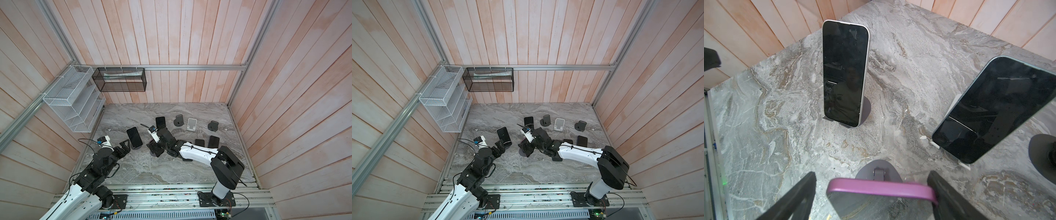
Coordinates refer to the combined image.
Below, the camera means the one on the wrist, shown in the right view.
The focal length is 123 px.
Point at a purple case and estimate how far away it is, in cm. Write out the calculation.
Position in the image: (881, 188)
Edges: (829, 183), (935, 194)
Span in pixels = sqrt((935 - 829)^2 + (194 - 183)^2) = 107 px
Real span ≈ 6.5 cm
Distance from the camera = focal length * real span / span in pixels = 123 * 6.5 / 107 = 7.5 cm
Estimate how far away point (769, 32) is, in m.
0.428
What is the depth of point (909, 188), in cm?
7.2
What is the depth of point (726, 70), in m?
0.413
